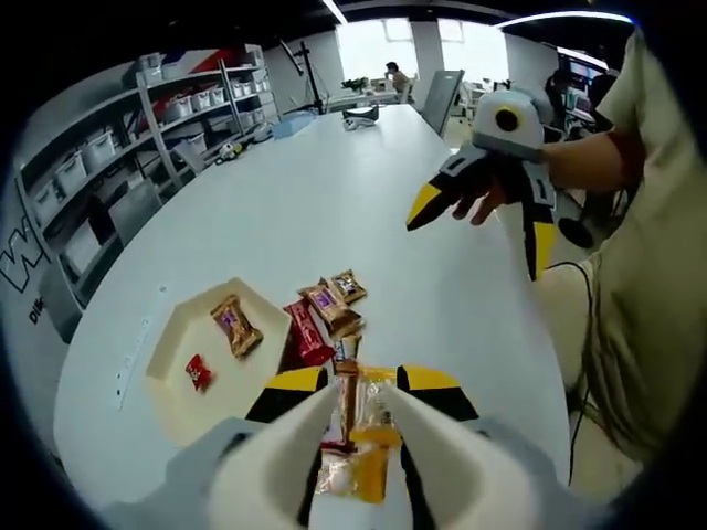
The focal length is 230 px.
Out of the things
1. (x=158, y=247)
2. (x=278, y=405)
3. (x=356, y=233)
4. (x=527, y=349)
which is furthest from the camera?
(x=158, y=247)

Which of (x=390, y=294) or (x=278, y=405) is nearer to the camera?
(x=278, y=405)

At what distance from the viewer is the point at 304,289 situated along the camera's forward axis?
264 mm

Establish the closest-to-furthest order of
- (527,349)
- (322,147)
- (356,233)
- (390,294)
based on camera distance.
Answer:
(527,349) < (390,294) < (356,233) < (322,147)

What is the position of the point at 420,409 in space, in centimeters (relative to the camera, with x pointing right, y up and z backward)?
(2.0, -4.6, -6.3)

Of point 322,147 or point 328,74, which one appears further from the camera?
point 328,74

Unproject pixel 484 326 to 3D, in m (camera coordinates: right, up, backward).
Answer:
(0.127, -0.063, -0.206)

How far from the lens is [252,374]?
0.658ft

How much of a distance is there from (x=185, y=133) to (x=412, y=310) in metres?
3.39

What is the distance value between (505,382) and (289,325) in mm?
208

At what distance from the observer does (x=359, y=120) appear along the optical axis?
2.808 ft

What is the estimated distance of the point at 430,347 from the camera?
203 millimetres

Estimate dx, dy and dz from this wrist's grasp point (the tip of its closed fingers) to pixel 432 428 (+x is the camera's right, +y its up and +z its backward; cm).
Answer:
(2.4, 0.3, 7.1)

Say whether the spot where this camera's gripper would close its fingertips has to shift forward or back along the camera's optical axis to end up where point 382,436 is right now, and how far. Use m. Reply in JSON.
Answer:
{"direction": "forward", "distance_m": 0.020}

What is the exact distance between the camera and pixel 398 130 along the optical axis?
76.7 cm

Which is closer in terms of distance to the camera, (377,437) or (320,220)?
(377,437)

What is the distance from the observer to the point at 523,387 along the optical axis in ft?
0.50

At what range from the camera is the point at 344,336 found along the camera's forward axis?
21.8 cm

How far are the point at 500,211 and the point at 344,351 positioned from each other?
0.33 meters

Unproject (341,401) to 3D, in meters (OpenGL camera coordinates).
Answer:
(-0.014, -0.112, -0.167)

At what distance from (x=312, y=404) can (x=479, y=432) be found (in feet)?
0.19

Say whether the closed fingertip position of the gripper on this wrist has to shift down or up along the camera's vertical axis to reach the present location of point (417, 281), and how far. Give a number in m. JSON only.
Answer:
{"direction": "up", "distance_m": 0.031}

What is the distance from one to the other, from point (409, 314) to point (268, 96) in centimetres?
472.0

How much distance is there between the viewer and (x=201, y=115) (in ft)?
6.97

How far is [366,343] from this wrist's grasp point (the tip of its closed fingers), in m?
0.10

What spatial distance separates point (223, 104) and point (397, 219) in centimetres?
327.4

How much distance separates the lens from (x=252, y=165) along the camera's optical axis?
0.77 m
